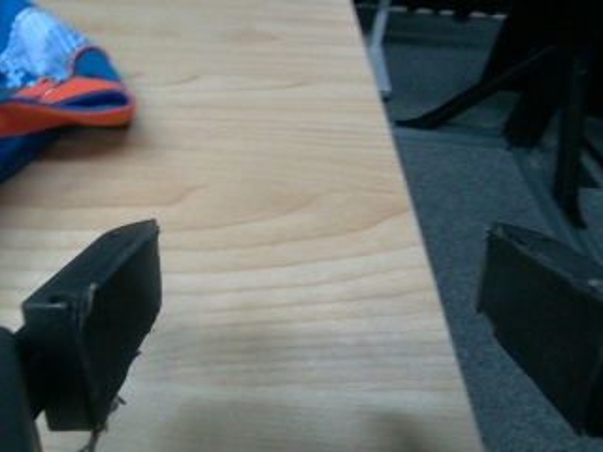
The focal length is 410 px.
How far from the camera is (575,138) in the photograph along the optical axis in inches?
43.78

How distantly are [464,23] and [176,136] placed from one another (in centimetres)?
225.9

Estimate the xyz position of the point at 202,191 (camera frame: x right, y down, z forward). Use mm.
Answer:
(-42, -15, 172)

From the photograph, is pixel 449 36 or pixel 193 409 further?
pixel 449 36

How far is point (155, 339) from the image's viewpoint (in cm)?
12.4

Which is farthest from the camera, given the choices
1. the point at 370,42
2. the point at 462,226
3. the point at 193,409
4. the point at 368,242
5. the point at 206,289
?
the point at 370,42

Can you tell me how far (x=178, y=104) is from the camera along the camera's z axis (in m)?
0.217

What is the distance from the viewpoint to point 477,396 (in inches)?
30.20

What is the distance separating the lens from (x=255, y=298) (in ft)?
0.456

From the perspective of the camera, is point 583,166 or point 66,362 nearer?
point 66,362

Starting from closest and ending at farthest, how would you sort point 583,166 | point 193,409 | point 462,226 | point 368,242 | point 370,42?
point 193,409, point 368,242, point 462,226, point 583,166, point 370,42

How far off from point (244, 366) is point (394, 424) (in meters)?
0.046

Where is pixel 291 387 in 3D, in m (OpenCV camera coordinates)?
(-0.003, 0.047, 0.120)

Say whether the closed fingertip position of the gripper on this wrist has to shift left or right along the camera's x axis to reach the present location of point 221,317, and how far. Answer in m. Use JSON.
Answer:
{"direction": "left", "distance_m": 0.028}

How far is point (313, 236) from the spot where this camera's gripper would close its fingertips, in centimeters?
4.9

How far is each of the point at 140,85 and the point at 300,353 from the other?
7.06 inches

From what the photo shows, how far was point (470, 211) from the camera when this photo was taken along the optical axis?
1.104 metres

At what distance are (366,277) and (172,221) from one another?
0.078 meters

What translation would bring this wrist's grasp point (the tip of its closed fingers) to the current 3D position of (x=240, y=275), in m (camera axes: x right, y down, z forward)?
(-0.024, 0.011, 0.032)

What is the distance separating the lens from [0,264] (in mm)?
137

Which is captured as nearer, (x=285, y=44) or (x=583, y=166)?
(x=285, y=44)

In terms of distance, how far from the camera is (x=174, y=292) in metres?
0.137

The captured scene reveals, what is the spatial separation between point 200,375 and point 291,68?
0.654 feet

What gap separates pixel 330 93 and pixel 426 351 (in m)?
0.160

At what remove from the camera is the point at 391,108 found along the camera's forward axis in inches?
55.60

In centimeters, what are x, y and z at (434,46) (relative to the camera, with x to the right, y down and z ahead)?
(57.6, -78.5, 181.4)

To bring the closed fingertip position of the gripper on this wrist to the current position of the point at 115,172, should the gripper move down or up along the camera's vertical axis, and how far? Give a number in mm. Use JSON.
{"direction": "up", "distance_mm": 30}
